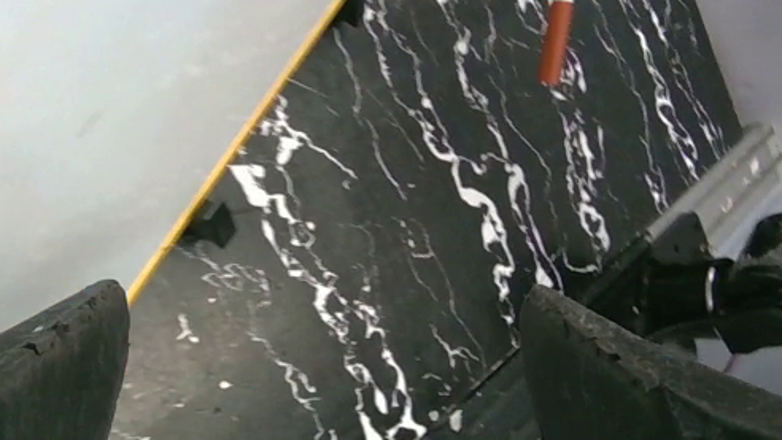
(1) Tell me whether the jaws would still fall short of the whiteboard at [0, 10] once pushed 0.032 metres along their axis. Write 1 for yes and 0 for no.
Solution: 1
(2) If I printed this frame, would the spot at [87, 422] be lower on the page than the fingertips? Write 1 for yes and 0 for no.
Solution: 1.
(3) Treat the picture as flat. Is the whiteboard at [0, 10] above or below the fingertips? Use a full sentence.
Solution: In the picture, the whiteboard at [0, 10] is above the fingertips.
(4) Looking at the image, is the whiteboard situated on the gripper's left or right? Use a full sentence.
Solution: Relative to the gripper, the whiteboard is on the left.
